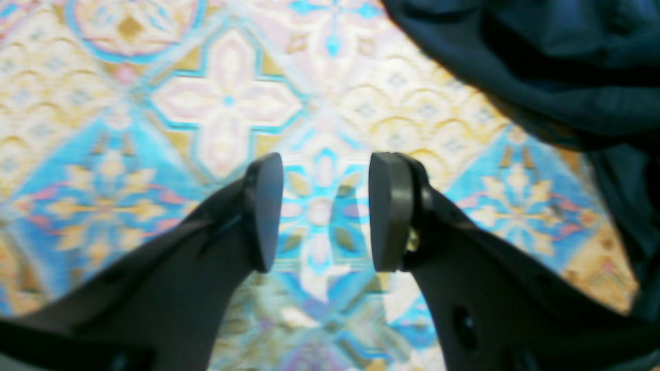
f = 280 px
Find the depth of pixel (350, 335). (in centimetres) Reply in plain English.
The range from the camera to pixel (350, 335) is 16.4 cm.
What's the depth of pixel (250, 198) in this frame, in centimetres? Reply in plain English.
Measured from the camera, pixel (250, 198) is 8.6 cm away.
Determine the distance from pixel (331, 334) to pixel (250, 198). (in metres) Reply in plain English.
Measured in 3D, the distance from pixel (331, 334) to pixel (250, 198) is 0.115 m.
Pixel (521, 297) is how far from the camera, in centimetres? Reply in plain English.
In this image, the depth of pixel (521, 297) is roughly 5.4 cm.
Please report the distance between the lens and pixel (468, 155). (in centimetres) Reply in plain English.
The z-distance from the camera to pixel (468, 155) is 17.9 cm.
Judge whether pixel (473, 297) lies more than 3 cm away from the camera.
yes
